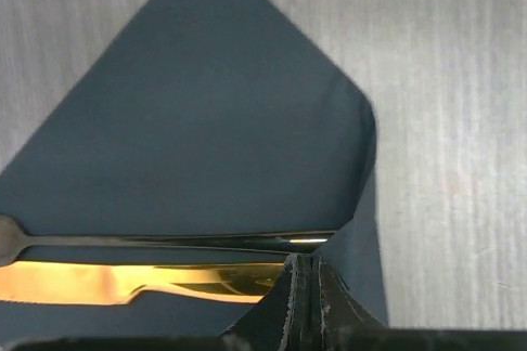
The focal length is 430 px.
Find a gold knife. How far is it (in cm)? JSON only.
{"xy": [26, 281], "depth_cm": 19.1}
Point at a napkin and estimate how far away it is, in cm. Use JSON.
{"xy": [211, 121], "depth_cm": 18.3}
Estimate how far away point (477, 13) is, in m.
0.174
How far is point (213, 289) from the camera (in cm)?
18.6
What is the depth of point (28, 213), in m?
0.191
